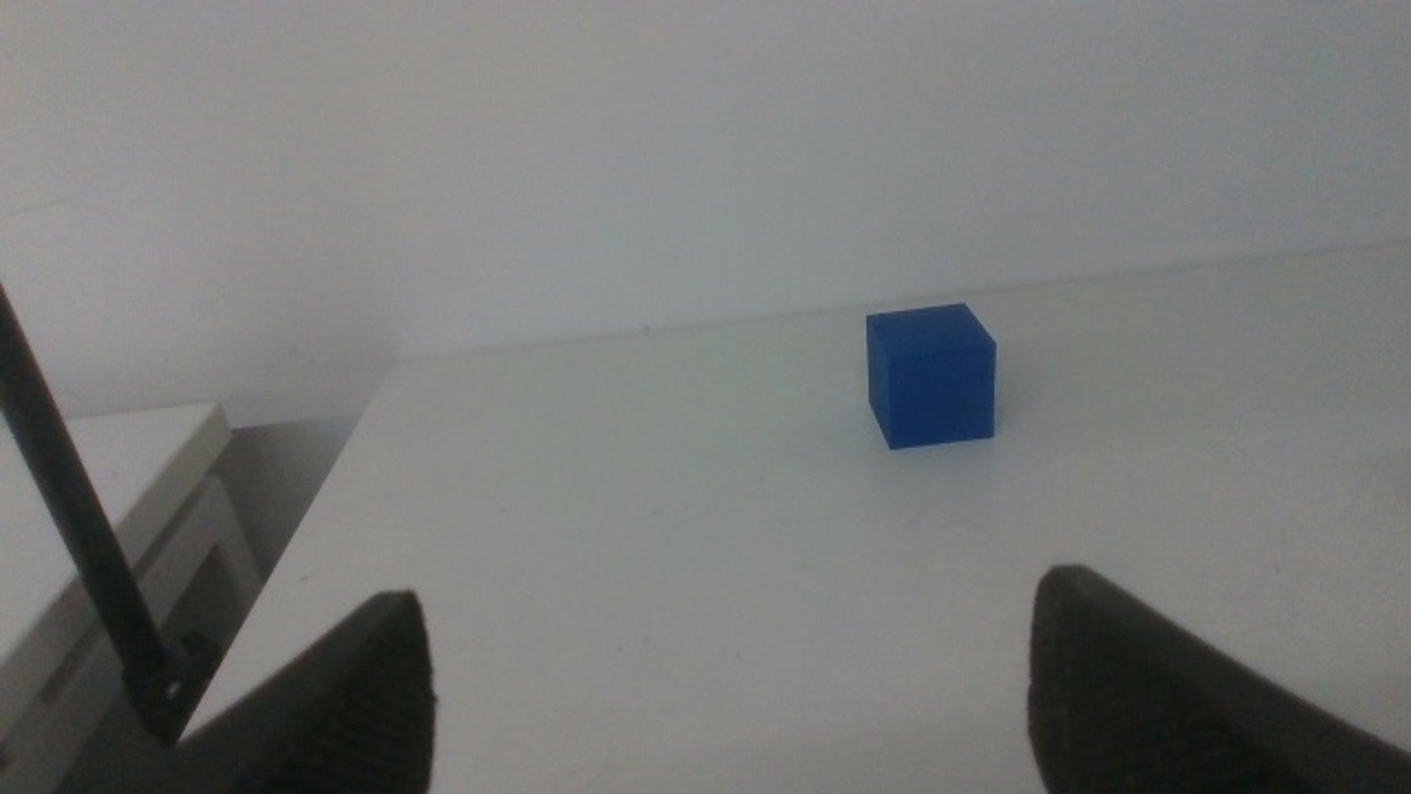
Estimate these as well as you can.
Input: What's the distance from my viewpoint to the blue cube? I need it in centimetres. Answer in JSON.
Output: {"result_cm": 46}
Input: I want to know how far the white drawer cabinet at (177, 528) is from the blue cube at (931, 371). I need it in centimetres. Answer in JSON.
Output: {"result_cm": 45}
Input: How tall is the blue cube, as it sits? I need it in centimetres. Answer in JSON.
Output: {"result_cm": 5}
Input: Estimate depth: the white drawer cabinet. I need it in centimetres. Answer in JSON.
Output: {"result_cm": 59}
